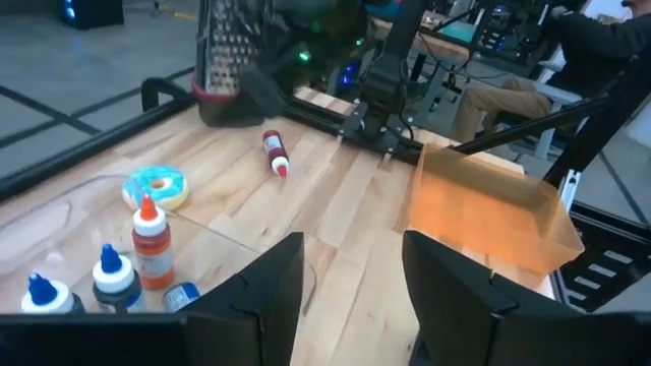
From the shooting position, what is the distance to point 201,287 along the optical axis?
38.5 cm

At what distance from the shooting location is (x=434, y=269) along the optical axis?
0.08m

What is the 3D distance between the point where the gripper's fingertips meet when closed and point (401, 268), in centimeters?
38.8

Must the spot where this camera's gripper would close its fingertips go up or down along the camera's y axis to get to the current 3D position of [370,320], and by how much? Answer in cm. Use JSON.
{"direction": "down", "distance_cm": 14.3}

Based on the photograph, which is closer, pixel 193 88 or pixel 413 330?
pixel 413 330

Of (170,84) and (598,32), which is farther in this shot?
(598,32)

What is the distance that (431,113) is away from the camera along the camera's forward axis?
308.7 centimetres

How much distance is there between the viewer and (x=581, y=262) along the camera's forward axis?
26.53 inches

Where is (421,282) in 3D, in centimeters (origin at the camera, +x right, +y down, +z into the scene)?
(2.6, 2.6, 9.0)

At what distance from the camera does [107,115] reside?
2106 mm

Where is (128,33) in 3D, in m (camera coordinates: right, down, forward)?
(-1.998, -1.540, 3.270)

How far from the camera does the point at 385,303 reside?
1.377 feet

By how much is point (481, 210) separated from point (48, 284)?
619 millimetres

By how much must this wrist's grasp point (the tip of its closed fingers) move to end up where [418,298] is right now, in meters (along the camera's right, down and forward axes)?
(0.015, 0.012, -0.017)

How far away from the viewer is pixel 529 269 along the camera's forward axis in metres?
0.52

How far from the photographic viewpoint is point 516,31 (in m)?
1.94

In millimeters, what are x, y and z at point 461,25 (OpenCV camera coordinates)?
(769, -925, 1883)

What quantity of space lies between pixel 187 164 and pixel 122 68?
106.58 inches

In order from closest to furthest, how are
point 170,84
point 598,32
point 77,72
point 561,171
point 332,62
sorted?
point 332,62
point 561,171
point 170,84
point 598,32
point 77,72

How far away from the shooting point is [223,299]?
0.203 ft

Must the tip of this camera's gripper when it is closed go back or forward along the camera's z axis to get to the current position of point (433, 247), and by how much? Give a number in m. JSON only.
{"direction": "back", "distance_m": 0.018}

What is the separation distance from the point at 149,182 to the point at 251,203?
0.479 feet

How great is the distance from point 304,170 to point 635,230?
662 mm

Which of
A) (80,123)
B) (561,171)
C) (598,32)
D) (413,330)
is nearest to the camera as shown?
(413,330)

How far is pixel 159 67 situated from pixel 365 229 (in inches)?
116.67

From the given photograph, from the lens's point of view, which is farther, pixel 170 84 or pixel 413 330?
pixel 170 84

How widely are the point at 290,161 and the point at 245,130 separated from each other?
129 millimetres
